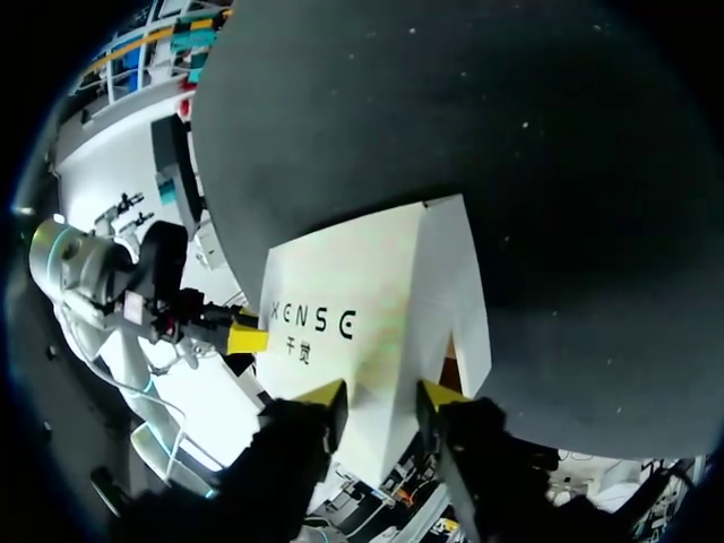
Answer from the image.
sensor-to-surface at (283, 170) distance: 22 centimeters
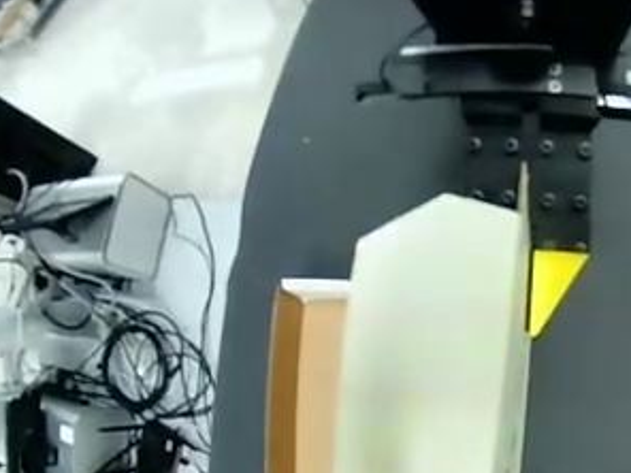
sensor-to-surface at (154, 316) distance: 109 centimeters
